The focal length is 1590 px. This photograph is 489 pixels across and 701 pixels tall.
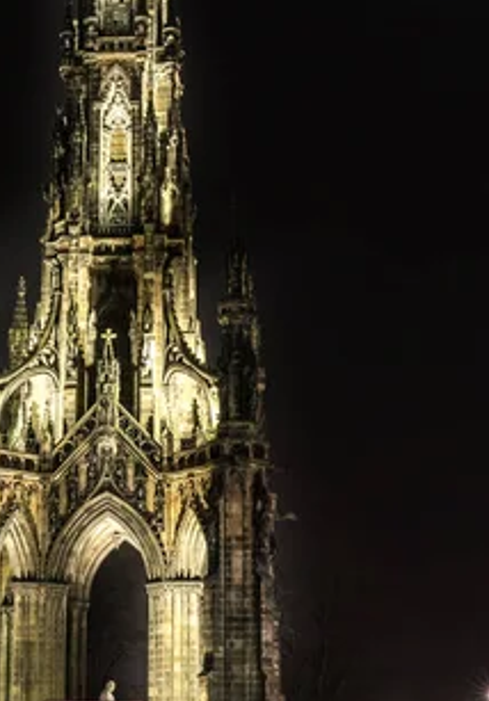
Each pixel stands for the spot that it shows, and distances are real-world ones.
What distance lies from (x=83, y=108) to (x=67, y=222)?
4.99 meters

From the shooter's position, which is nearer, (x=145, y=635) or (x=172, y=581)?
(x=172, y=581)

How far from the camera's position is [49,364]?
5627 cm

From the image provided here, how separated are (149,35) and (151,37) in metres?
0.15

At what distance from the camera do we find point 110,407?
5415 centimetres

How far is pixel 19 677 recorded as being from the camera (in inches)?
2129

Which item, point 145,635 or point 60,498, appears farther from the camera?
point 145,635

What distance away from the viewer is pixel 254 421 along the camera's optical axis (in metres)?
52.0

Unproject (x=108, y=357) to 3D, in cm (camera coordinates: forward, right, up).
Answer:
(5442, -462, -22)

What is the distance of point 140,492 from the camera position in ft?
176

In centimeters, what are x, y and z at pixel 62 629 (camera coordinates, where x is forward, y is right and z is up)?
(5407, -606, -929)

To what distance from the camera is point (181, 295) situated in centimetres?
5768

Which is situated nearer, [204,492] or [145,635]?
[204,492]

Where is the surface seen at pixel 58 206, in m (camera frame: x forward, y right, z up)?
(58.49, -6.85, 5.29)

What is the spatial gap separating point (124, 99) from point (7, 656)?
21.0 metres

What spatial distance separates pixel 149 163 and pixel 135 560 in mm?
16740

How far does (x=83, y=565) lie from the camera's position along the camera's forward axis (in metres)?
55.1

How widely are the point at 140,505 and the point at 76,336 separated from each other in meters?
6.81

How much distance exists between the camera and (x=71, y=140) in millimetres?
59255

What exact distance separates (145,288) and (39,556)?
10024 mm

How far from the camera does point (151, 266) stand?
2245 inches
